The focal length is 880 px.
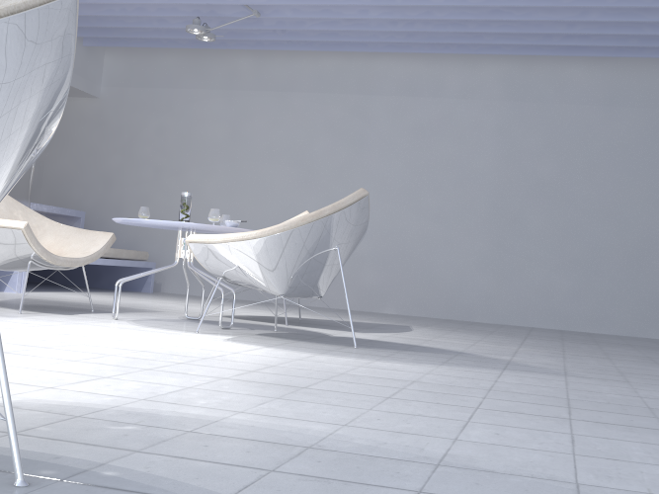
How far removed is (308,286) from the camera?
168 inches

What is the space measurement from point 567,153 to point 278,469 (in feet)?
23.3

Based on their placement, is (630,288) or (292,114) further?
(292,114)

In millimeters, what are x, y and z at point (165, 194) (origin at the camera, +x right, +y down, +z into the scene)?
(-1706, -553, 9131)

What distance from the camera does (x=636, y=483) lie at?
164cm

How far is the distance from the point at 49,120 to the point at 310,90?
742 centimetres

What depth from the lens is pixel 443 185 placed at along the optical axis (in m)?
8.40

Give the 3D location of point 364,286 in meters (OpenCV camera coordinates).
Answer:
(0.34, 0.38, 8.55)

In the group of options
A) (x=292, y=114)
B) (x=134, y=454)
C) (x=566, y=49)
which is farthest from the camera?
(x=292, y=114)

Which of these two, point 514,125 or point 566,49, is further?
point 514,125

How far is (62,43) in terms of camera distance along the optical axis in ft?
4.44

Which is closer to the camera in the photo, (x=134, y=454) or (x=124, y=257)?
(x=134, y=454)

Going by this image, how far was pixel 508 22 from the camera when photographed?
7.17 metres

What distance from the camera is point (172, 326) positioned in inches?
179

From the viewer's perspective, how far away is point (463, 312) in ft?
27.2

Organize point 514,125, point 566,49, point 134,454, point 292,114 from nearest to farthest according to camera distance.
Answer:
point 134,454 < point 566,49 < point 514,125 < point 292,114

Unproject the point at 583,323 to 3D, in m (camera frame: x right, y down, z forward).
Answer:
(2.32, 0.70, 8.02)

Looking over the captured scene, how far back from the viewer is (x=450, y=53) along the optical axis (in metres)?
8.45

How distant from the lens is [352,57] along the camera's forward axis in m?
8.69

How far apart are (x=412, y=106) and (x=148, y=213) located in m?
4.15

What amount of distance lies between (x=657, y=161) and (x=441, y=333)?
330 centimetres

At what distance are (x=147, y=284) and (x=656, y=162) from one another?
4.96 m

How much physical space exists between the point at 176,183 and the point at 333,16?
110 inches
